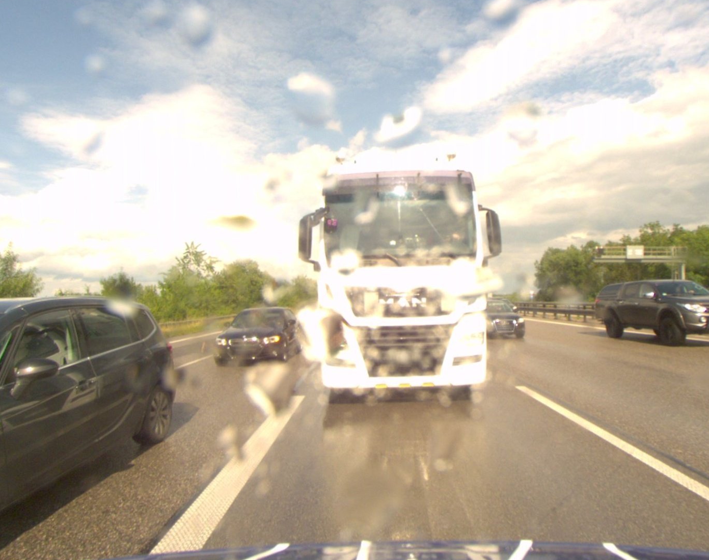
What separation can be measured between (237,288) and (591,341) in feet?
142

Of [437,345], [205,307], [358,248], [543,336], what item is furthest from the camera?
[205,307]

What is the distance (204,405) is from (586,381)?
22.3 feet

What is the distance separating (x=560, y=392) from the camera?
25.0 ft

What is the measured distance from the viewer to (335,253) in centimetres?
782

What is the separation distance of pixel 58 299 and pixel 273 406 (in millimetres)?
19147

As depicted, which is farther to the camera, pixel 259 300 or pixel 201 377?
pixel 259 300

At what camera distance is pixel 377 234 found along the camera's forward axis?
28.5 ft

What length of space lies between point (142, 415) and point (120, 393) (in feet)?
1.67

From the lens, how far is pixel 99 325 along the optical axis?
464 centimetres

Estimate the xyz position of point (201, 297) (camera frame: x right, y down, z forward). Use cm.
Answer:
(-1302, 154, 4087)

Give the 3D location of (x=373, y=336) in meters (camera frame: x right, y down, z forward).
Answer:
(0.27, 0.78, 6.51)

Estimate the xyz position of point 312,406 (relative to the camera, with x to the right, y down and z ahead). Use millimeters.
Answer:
(-651, 2012, 7446)

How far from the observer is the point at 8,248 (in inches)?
848

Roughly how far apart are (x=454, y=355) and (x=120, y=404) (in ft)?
13.8

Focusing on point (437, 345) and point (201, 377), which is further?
point (201, 377)

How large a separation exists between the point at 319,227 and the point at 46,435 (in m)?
4.01

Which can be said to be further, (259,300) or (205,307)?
(259,300)

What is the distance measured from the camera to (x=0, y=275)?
2131 centimetres

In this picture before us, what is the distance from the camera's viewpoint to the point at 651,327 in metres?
13.2

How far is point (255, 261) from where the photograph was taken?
222 feet

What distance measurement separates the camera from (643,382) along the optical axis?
8271 millimetres

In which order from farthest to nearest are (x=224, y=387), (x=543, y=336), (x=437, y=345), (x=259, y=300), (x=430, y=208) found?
(x=259, y=300) > (x=543, y=336) > (x=224, y=387) > (x=430, y=208) > (x=437, y=345)
